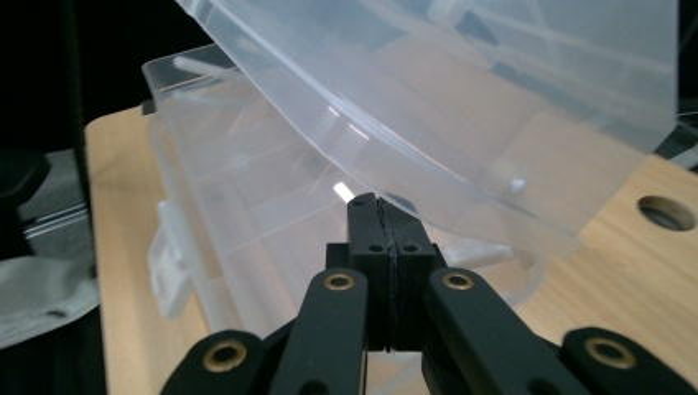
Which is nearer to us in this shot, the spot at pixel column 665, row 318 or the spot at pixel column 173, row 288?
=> the spot at pixel column 173, row 288
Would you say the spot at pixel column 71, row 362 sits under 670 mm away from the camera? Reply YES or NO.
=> YES
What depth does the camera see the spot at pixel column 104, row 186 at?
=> 428 mm
